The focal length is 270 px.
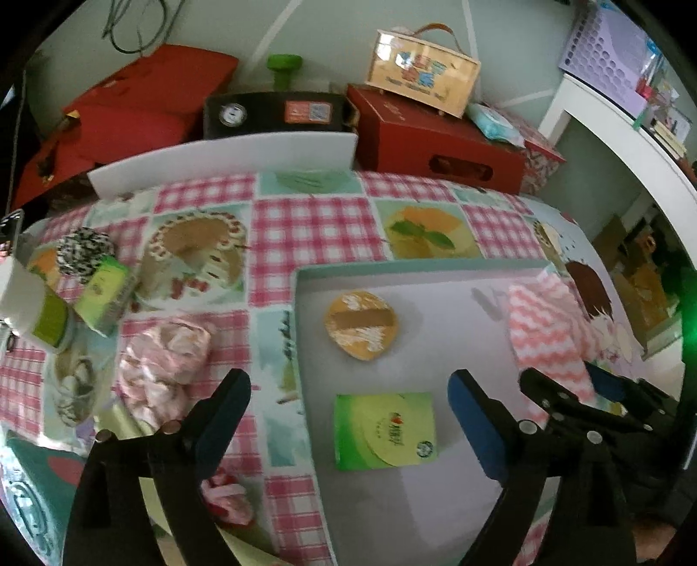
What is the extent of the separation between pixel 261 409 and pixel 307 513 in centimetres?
7.8

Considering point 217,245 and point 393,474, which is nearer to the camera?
point 393,474

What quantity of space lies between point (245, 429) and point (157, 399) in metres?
0.06

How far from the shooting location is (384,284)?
0.22 m

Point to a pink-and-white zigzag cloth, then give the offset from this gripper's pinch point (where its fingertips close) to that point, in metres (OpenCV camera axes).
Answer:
(549, 335), offset (0.163, -0.005, 0.038)

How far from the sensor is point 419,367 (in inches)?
7.51

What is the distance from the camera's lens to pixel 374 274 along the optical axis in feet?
0.68

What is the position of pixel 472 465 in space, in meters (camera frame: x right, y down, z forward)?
(0.094, 0.124, 0.155)

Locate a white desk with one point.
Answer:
[619,131]

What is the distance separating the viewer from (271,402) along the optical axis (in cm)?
16.5

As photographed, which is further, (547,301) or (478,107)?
(478,107)

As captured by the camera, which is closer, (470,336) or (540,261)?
(470,336)

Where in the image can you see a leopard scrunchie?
[85, 250]

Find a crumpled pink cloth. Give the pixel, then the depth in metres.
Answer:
(166, 362), 0.142 metres

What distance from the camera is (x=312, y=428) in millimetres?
156

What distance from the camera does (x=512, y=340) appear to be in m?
0.20

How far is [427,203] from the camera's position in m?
0.29

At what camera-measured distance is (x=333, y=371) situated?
0.18 meters

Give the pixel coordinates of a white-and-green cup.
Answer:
[35, 309]

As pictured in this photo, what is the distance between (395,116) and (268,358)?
15.52 inches

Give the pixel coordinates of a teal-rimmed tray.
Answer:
(301, 331)

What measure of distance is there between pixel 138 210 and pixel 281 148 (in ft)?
0.63

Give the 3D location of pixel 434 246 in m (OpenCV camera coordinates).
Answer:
(0.089, -0.054, 0.259)
